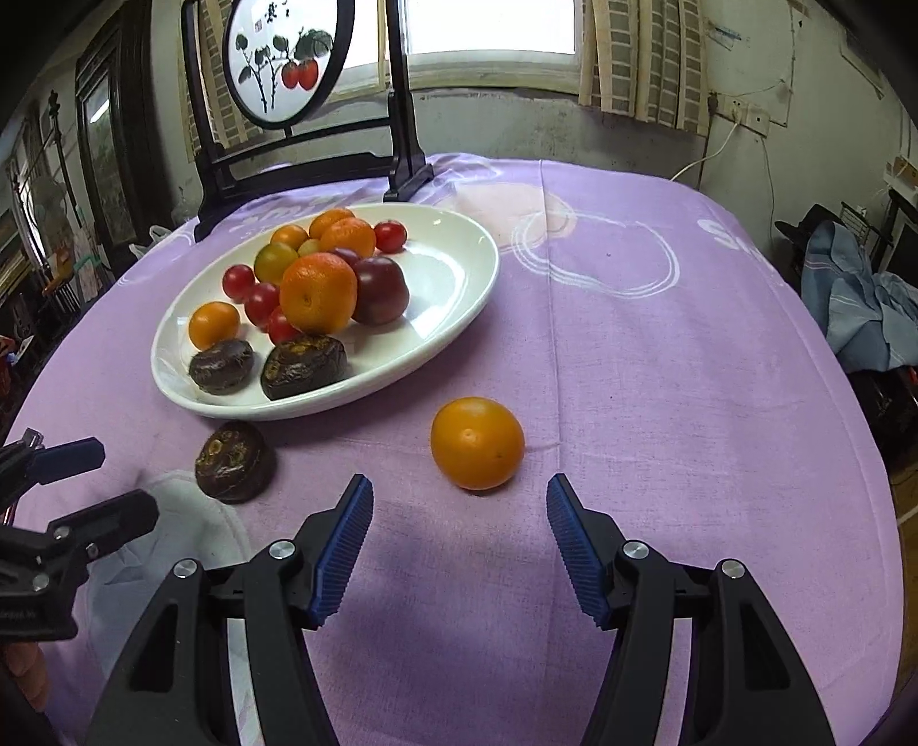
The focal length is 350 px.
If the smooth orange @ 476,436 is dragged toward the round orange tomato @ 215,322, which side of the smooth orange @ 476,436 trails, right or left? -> Right.
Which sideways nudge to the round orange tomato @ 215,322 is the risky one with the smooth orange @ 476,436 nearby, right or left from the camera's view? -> Right.
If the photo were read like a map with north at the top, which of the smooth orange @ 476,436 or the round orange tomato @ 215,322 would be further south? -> The smooth orange.
